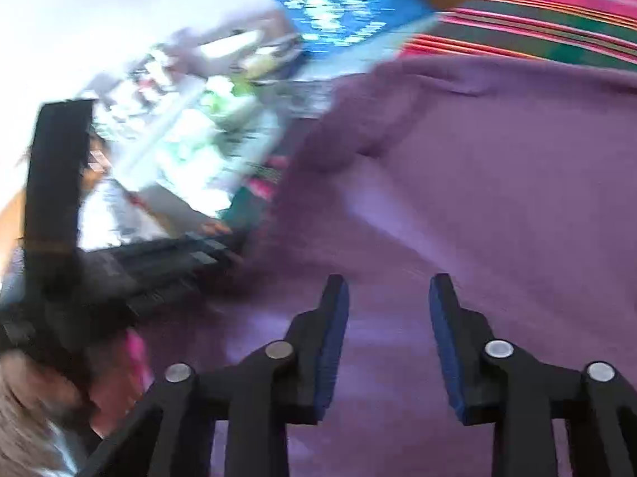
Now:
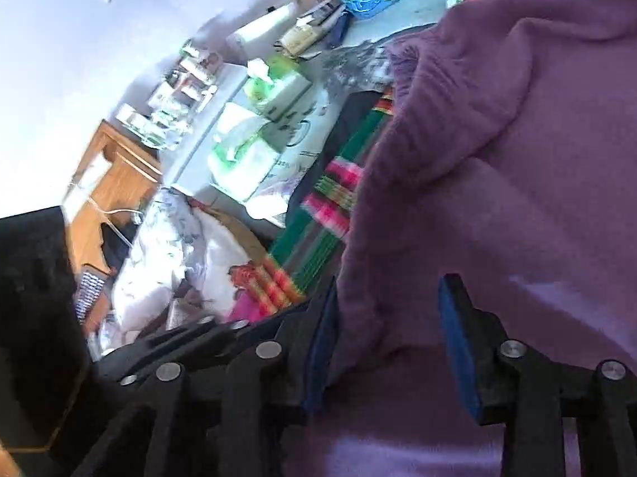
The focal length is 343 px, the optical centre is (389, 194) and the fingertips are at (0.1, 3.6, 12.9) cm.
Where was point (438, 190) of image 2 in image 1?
[335, 169]
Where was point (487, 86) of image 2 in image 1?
[381, 114]
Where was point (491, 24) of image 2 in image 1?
[396, 77]
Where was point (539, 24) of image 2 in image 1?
[427, 80]
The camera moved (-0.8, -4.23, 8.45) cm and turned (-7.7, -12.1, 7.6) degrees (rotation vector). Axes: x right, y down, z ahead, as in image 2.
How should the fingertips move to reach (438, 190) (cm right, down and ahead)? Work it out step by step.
Match in image 1: (335, 169)
Lens distortion: small
Corrected for the turn = (335, 169) rotated by (7.7, 12.1, -7.6) degrees = (402, 125)
Parallax in y = 125 - 190 = -65 px
Pixels from centre = 125 - 194 = -69 px
Depth = (focal length · move down - pixels from centre · move ahead) / parallax = (343 · (-4.23) - (-69) · 8.45) / (-65) = (-1450.89 - (-583.05)) / (-65) = -867.84 / (-65) = 13.4 cm
Right of the camera = (x - centre x) · depth / focal length = (438 - 389) · 13.4 / 343 = 1.9 cm
Down from the camera = (y - centre y) · depth / focal length = (190 - 194) · 13.4 / 343 = -0.2 cm
From the fingertips = (right, down, depth) - fingertips = (1.9, -0.2, 13.4) - (0.1, 3.6, 12.9) = (1.8, -3.8, 0.5) cm
Between the fingers? no
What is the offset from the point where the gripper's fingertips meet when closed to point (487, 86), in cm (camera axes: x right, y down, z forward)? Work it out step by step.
Match in image 1: (381, 114)
Lens distortion: too large to triangulate
Estimated depth ≈ 14.5 cm
Right of the camera ≈ 4.4 cm
Down from the camera ≈ -4.9 cm
From the fingertips = (right, down, depth) - fingertips = (4.4, -4.9, 14.5) - (0.1, 3.6, 12.9) = (4.3, -8.5, 1.6) cm
Between the fingers? no
